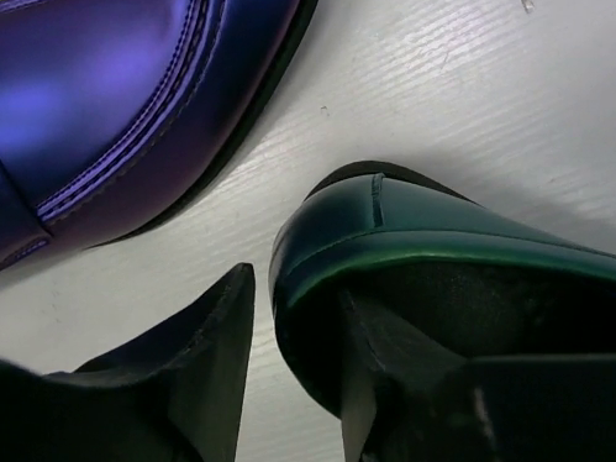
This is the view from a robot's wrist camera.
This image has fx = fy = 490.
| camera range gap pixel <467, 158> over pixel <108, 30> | 0.04m |
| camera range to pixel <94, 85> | 0.17m |
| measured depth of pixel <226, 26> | 0.16m |
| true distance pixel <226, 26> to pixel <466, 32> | 0.10m |
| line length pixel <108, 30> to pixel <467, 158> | 0.15m |
